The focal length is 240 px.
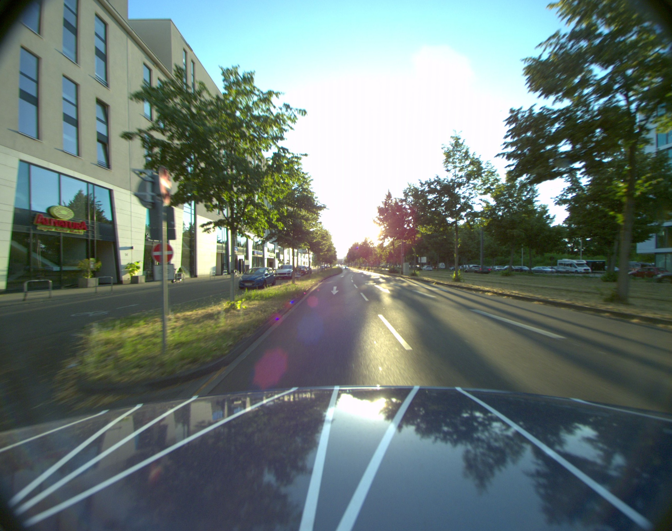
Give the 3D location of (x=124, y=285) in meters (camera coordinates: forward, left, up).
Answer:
(17.65, 15.89, -1.32)

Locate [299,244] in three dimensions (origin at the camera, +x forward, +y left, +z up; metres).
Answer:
(16.43, 2.62, 1.67)

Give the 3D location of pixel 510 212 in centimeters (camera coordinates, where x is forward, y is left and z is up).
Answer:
(2540, -1865, 599)

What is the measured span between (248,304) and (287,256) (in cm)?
6593

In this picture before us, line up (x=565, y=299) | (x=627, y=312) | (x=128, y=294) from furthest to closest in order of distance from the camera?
(x=128, y=294)
(x=565, y=299)
(x=627, y=312)

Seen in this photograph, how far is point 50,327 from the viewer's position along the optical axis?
6.78m

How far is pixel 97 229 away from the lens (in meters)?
16.0

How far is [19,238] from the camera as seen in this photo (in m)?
14.5

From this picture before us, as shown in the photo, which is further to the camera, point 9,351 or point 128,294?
point 128,294

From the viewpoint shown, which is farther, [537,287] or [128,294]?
[537,287]

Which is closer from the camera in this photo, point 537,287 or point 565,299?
point 565,299

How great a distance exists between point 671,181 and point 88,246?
37.6 meters

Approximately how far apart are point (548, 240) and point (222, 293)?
149 feet

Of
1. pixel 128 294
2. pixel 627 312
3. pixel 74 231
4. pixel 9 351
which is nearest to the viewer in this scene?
pixel 9 351

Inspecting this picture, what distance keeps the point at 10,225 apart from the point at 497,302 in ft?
75.7

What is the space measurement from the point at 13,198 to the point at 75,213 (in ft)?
12.4

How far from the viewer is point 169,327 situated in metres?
5.85

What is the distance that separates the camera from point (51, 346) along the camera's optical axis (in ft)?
17.0

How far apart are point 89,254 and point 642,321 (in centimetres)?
2574

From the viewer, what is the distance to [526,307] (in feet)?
27.7

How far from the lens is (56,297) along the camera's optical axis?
38.1 feet

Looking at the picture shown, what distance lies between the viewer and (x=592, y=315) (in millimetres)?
6750

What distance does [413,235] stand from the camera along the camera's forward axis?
2535 cm
